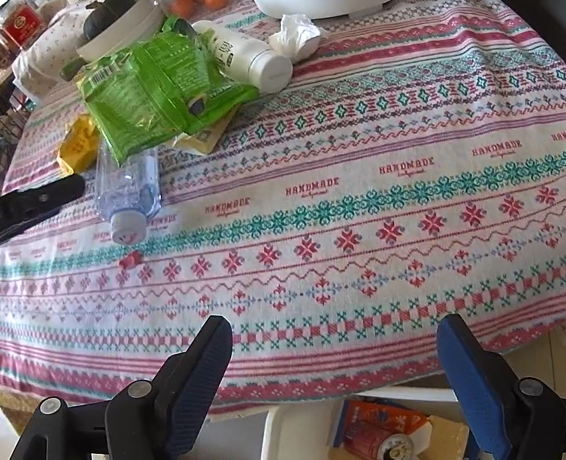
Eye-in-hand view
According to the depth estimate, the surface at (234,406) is 8.9 inches from the camera.
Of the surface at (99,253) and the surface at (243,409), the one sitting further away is the surface at (99,253).
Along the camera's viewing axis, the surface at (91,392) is 10.1 inches out.
